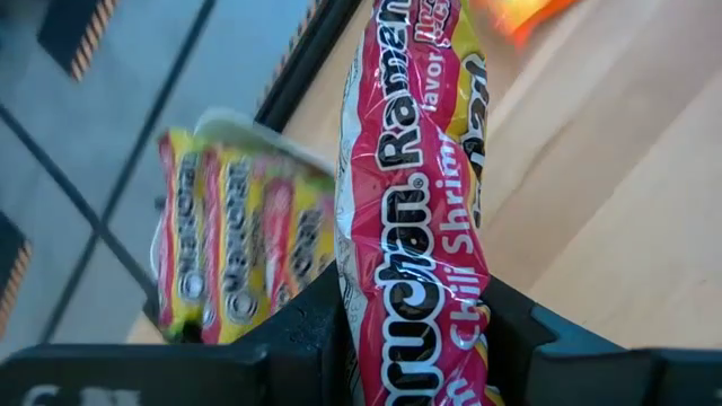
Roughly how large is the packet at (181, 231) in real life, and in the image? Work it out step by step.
True span ≈ 13.2 cm
Edge pixels: (181, 130), (181, 333)
Span in the image = 333 − 130 = 203 px
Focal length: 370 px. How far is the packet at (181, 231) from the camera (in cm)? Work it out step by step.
Depth = focal length × true span ÷ span in the image = 370 × 13.2 ÷ 203 = 24.1 cm
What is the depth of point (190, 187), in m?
0.230
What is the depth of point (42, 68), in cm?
188.2
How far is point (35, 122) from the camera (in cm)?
188.9
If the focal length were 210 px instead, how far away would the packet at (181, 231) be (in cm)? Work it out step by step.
Depth = focal length × true span ÷ span in the image = 210 × 13.2 ÷ 203 = 13.7 cm
